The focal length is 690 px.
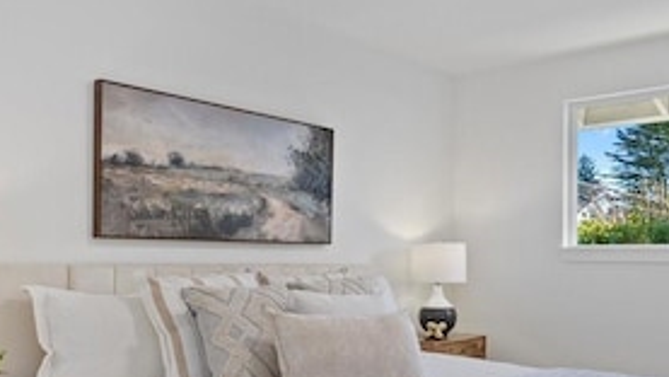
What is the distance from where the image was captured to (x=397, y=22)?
3.75 m

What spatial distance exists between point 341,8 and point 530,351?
2.26 meters

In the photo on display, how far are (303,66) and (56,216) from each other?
1.48 meters

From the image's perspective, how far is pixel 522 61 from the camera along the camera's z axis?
429 centimetres

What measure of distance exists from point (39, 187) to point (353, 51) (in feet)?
6.16

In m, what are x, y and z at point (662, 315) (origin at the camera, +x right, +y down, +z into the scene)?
(1.79, 0.68, 3.49)

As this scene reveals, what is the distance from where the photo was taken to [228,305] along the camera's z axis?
2.60m

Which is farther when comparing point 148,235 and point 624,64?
point 624,64

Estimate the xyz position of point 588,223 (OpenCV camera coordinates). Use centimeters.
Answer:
(155, 21, 403)

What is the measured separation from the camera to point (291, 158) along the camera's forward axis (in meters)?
3.69

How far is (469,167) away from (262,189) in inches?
63.7

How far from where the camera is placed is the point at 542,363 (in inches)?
158

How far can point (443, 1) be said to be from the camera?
3.40m

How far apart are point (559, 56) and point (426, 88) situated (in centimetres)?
87

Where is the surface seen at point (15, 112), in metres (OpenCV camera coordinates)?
(-1.14, -0.26, 2.88)

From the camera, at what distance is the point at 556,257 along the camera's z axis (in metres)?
4.03

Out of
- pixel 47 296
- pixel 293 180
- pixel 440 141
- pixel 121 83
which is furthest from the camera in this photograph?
pixel 440 141

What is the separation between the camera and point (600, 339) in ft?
12.3

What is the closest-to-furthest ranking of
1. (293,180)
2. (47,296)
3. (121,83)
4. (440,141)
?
(47,296)
(121,83)
(293,180)
(440,141)

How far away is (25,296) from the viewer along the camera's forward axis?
108 inches

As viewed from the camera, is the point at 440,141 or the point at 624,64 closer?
the point at 624,64

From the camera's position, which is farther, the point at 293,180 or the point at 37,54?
the point at 293,180

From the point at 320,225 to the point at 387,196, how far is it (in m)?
0.60
